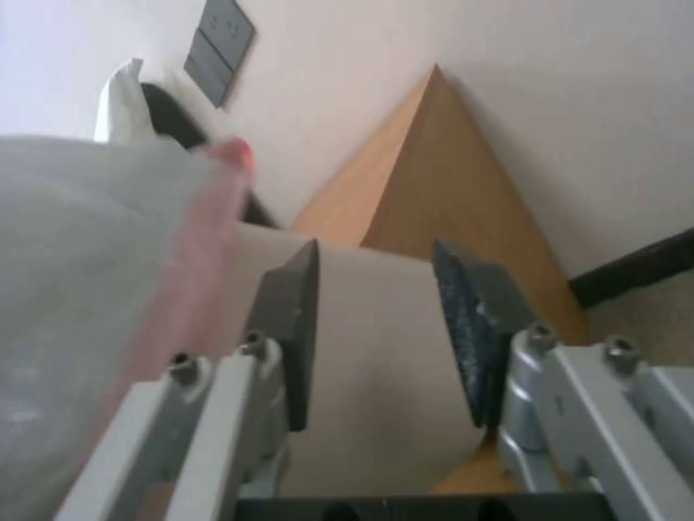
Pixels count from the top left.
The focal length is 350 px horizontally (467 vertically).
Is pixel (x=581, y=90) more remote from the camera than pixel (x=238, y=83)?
no
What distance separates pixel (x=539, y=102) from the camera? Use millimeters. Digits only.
514
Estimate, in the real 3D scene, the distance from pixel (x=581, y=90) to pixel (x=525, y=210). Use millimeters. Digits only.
161
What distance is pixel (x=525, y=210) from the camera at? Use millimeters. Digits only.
599
